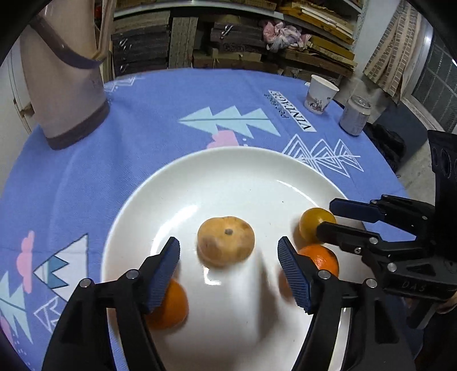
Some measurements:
What distance is the tan fruit from the camera at in metres? Use a full sentence.
Answer:
From the lens, the tan fruit is about 0.122 m away.
Estimate how far from the lens the white plate is. I need it in metres. Use a full sentence.
Answer:
The distance between the lens and the white plate is 0.182 m.
Can the hand, opened 0.07 m, get around the tan fruit?
Answer:
yep
